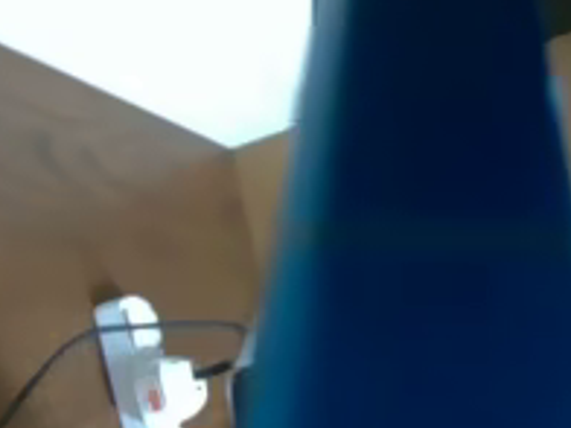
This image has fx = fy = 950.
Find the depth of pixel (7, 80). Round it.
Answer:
77cm
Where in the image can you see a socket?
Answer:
(144, 356)
